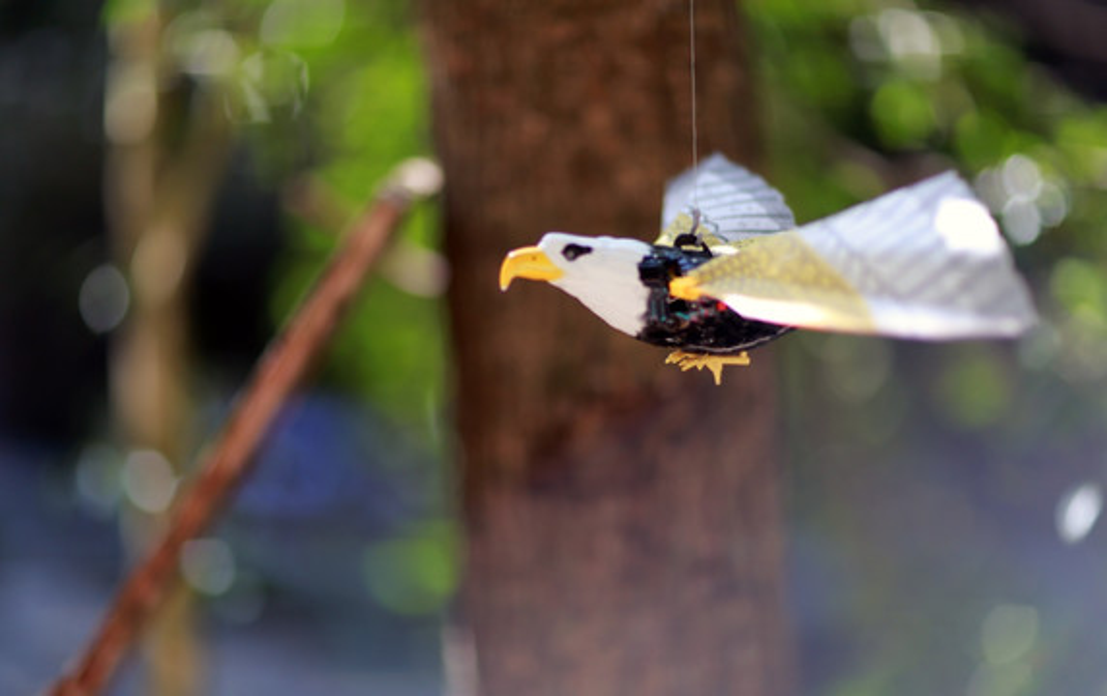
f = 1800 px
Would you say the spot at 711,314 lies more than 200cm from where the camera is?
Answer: no
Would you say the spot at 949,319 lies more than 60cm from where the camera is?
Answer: yes
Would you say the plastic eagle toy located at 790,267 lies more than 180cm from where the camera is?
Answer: no
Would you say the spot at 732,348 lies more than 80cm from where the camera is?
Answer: yes
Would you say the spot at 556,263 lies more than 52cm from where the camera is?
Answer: yes
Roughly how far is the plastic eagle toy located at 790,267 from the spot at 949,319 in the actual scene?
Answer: approx. 12.3cm
